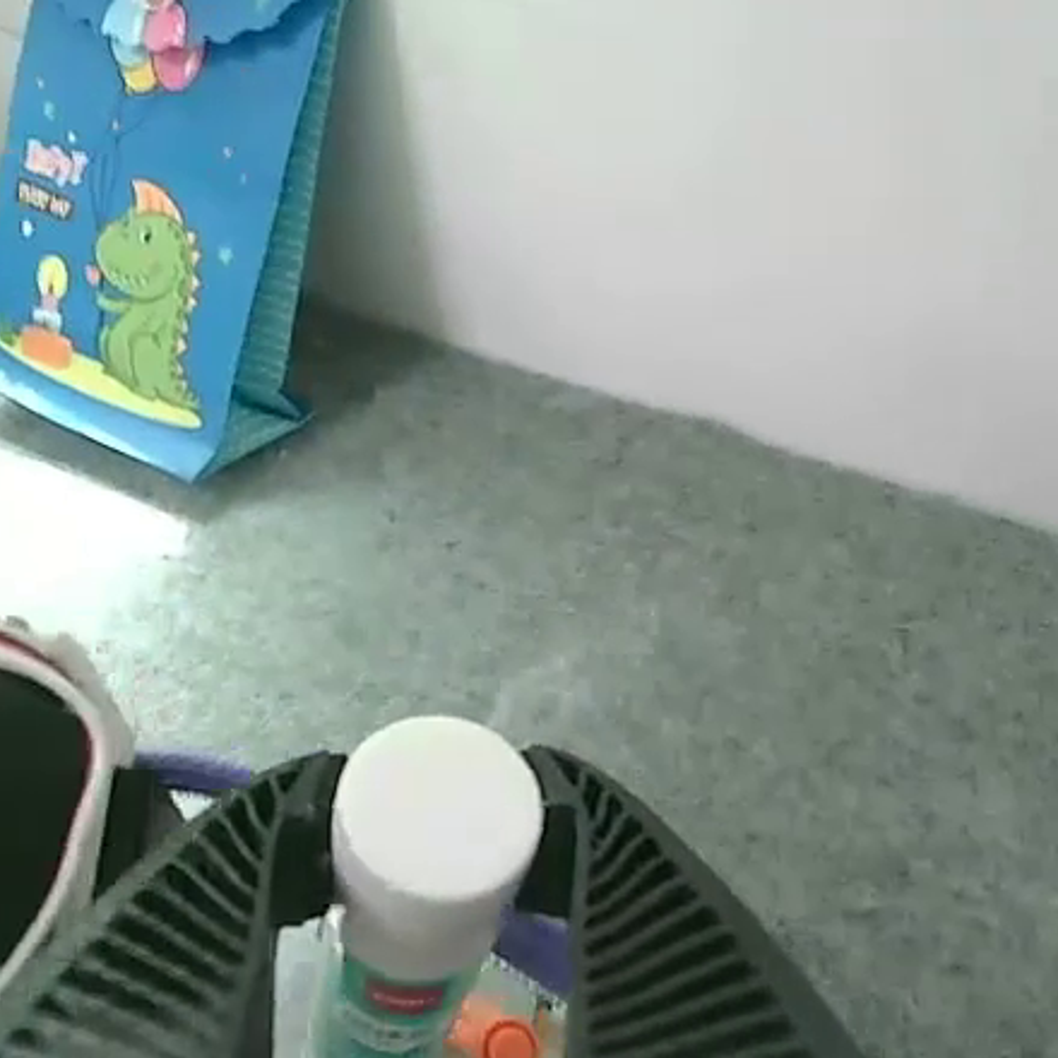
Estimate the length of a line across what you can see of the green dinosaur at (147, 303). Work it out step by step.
Real size ≈ 10.9 cm
Opposite edges: (147, 183), (147, 397)
Size in the image = 397 - 183 = 214 px
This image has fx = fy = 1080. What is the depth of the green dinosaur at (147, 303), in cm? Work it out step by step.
Depth = focal length × real size / size in the image = 1080 × 10.9 / 214 = 55.0 cm
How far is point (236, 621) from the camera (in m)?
0.476
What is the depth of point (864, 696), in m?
0.393
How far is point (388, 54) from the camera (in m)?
0.505
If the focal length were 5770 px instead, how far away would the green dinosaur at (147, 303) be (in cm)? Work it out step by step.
Depth = focal length × real size / size in the image = 5770 × 10.9 / 214 = 293.9 cm
